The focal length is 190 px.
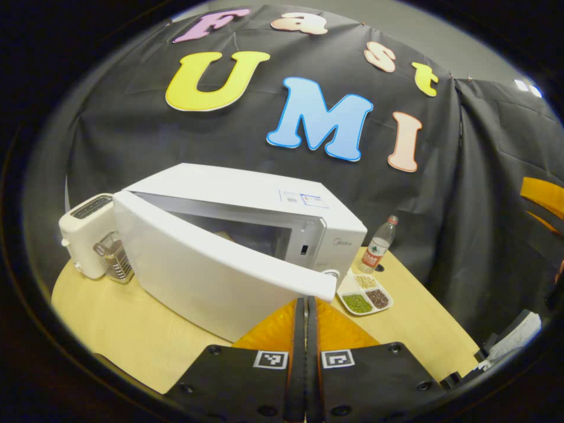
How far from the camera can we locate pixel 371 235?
2.463ft

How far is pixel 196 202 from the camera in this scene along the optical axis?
0.27 meters

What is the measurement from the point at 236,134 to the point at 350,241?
501mm

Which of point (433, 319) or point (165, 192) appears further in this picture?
point (433, 319)

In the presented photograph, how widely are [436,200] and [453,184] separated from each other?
0.16 meters

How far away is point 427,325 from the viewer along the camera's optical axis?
0.32 metres

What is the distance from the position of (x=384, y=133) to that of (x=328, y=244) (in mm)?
621

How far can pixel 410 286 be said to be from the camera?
0.50 meters

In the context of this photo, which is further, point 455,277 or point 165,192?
point 455,277

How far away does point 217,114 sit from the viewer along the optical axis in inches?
20.11

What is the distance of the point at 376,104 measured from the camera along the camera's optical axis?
1.854 feet

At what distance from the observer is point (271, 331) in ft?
0.29

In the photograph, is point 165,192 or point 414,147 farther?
point 414,147

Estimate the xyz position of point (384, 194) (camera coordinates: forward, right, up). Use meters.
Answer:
(0.700, 0.426, 0.083)

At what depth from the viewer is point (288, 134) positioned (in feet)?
1.91

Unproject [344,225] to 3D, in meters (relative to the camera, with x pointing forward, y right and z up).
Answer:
(0.283, 0.098, -0.026)

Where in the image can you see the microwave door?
(208,276)

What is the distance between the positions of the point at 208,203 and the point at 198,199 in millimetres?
19
